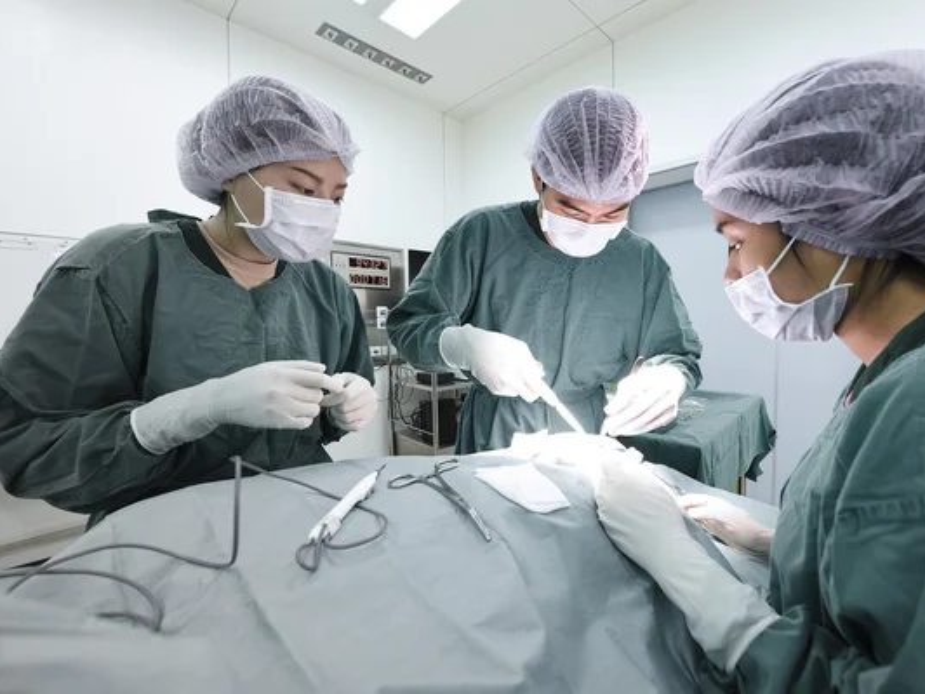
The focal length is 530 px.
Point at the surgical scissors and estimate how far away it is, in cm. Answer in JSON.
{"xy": [444, 491], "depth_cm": 62.7}
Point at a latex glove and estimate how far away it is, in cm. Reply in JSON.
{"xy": [680, 564], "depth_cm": 50.8}
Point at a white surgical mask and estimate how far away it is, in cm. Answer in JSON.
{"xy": [786, 313], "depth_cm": 55.0}
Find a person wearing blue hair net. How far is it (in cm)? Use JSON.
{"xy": [558, 293], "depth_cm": 94.6}
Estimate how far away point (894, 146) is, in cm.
45.6
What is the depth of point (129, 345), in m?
0.65
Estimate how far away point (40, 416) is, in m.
0.60
